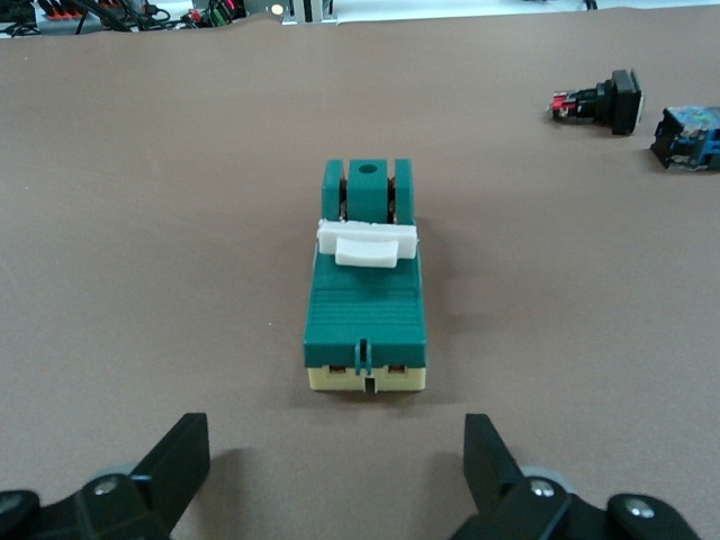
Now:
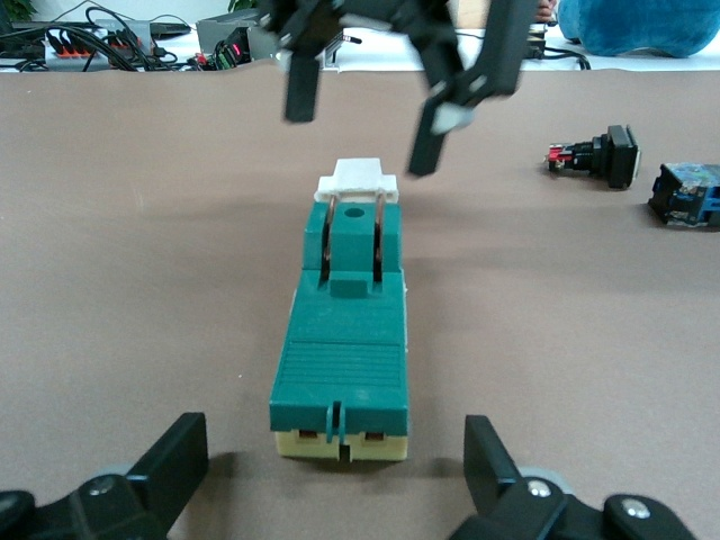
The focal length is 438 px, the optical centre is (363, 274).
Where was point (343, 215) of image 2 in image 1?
[357, 171]
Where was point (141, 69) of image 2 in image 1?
[135, 29]
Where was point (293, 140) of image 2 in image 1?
[297, 97]
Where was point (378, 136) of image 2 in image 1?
[382, 91]
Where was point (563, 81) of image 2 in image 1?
[568, 23]
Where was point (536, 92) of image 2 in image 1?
[540, 37]
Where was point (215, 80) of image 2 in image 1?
[212, 38]
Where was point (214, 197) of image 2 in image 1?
[226, 159]
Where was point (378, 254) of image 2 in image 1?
[392, 207]
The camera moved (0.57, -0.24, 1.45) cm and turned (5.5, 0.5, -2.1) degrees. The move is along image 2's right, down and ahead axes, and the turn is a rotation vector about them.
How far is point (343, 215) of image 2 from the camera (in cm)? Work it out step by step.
In image 1: (357, 171)
Lens distortion: small
With the camera's turn undone = (357, 171) rotated by (-5.5, -0.5, 2.1) degrees = (356, 214)
Parallax in x = 356 − 343 = 13 px
Pixels from centre = 356 − 363 = -7 px
Depth = (focal length × move right − pixels from centre × move ahead) / parallax = (438 × 0.57 − (-7) × 1.45) / 13 = (249.66 − (-10.15)) / 13 = 259.81 / 13 = 20.0 cm
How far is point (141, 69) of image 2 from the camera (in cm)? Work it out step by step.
In image 1: (135, 29)
Lens distortion: small
With the camera's turn undone = (135, 29) rotated by (-5.5, -0.5, 2.1) degrees = (149, 73)
Parallax in x = 149 − 141 = 8 px, too small to triangulate
Depth ≈ 68.5 cm
